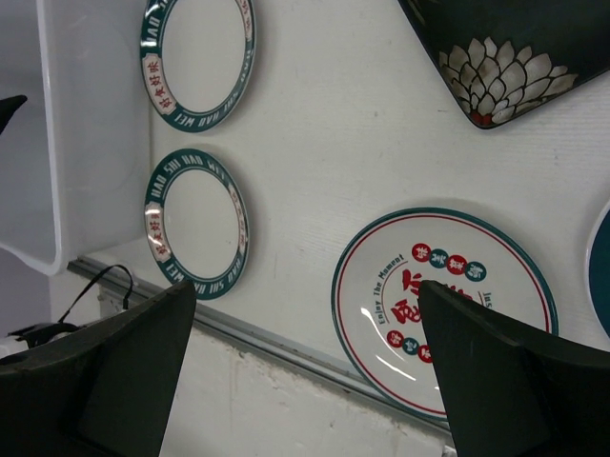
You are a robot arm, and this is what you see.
whats closer to the camera point 495,109 or point 324,170
A. point 324,170
B. point 495,109
=> B
whats closer to the camera point 549,284 or point 406,159
A. point 549,284
B. point 406,159
=> A
More than 400 millimetres between the camera and point 559,324?
A. No
B. Yes
=> A
